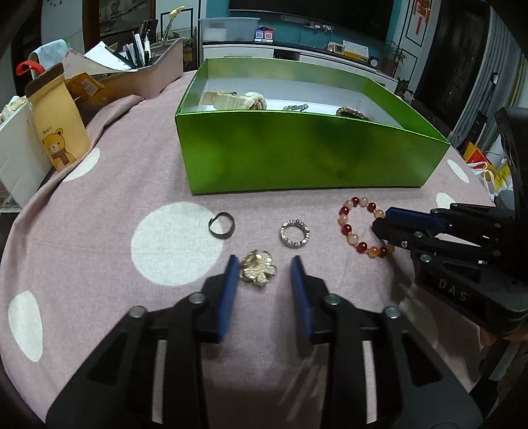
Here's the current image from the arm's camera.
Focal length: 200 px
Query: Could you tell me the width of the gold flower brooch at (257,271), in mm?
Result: ~23 millimetres
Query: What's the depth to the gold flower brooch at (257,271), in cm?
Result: ~11.9 centimetres
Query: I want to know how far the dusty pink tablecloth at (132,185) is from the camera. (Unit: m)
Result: ~0.163 metres
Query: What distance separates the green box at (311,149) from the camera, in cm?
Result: ~14.1 centimetres
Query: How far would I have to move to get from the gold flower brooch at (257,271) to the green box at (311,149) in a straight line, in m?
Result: ~0.092 metres
